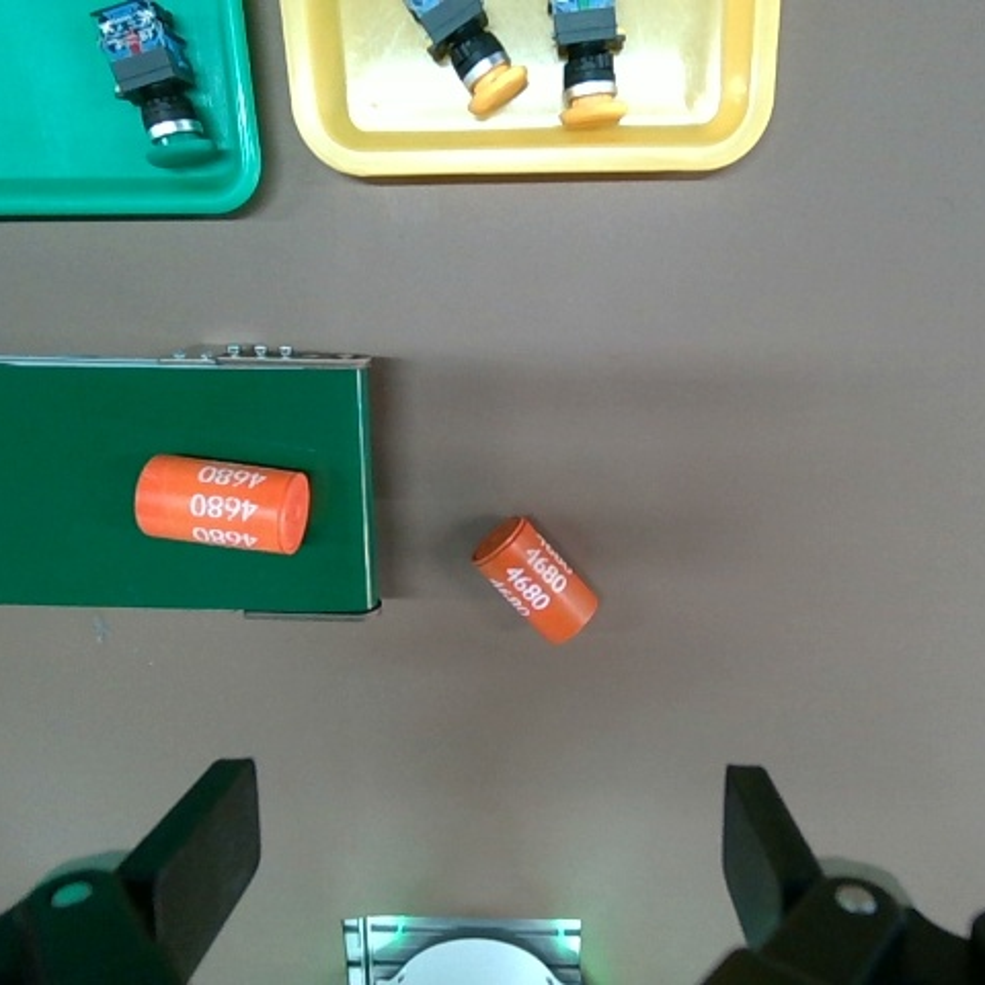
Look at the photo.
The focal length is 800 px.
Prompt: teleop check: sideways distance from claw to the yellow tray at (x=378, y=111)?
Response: Should be 8.6 cm to the left.

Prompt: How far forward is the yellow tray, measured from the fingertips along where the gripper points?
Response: Around 32.5 cm forward.

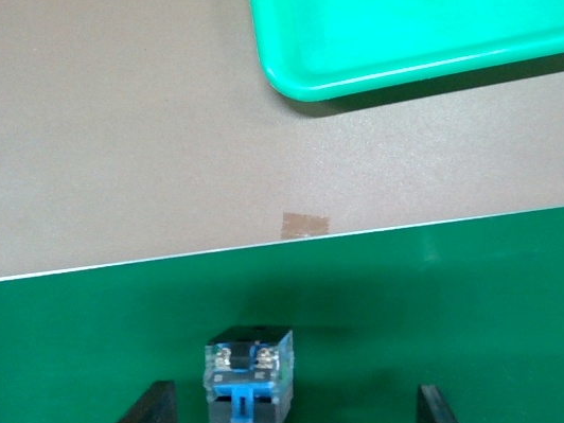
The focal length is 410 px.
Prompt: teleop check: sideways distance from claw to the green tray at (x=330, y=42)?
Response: Should be 1.4 cm to the right.

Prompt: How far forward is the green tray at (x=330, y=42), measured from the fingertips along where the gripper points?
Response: Around 10.4 cm forward.

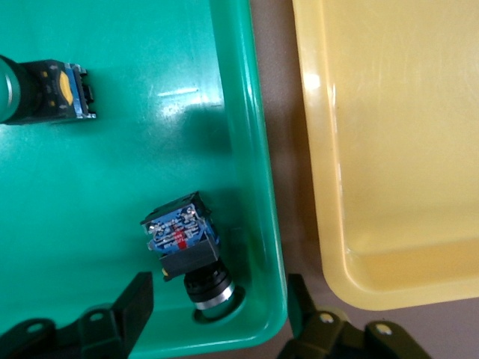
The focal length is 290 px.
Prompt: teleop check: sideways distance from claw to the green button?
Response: Should be 9.0 cm to the left.

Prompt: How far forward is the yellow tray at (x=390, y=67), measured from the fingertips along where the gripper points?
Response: Around 2.5 cm forward.

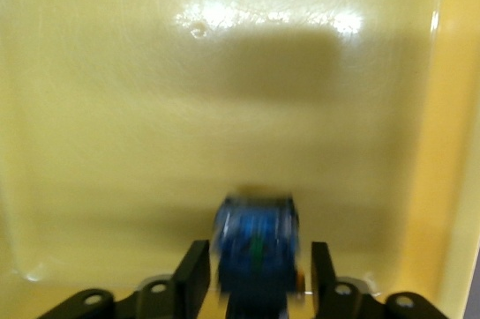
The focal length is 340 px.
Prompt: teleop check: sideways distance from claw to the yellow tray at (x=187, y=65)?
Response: Should be 3.5 cm to the left.

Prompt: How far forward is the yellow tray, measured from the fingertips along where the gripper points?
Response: Around 0.8 cm forward.

